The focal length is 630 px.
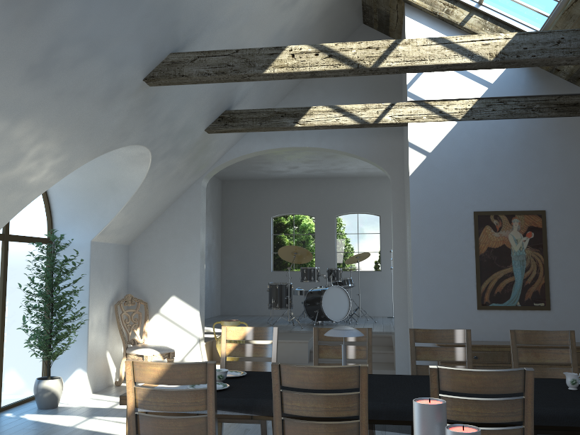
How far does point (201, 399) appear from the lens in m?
3.12

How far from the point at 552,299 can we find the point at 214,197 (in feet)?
26.3

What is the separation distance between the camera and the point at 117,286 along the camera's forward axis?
27.2 ft

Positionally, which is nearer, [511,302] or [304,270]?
[511,302]

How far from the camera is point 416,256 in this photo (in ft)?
22.6

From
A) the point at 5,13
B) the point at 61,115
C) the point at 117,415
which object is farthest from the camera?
the point at 117,415

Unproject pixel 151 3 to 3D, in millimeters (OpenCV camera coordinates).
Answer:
(-1030, -1592, 4618)

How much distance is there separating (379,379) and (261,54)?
280 cm

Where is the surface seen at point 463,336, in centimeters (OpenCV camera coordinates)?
(132, 90, 485)

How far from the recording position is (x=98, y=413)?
6478 millimetres

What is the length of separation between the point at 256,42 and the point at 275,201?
7.35 metres

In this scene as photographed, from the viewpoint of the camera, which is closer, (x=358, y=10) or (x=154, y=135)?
(x=154, y=135)

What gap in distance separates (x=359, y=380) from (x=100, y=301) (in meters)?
5.46

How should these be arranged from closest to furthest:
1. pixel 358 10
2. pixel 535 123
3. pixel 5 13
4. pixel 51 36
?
pixel 5 13 → pixel 51 36 → pixel 535 123 → pixel 358 10

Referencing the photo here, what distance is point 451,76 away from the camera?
699cm

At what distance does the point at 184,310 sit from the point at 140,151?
2652 millimetres

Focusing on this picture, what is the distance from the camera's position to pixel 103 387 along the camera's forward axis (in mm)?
7808

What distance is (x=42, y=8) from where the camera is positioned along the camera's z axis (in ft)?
12.6

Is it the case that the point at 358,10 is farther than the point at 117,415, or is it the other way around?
the point at 358,10

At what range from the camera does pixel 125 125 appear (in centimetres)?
583

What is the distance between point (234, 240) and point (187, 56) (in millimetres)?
8611

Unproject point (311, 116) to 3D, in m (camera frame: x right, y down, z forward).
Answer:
(0.24, -1.16, 7.18)

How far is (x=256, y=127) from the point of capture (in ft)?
23.8
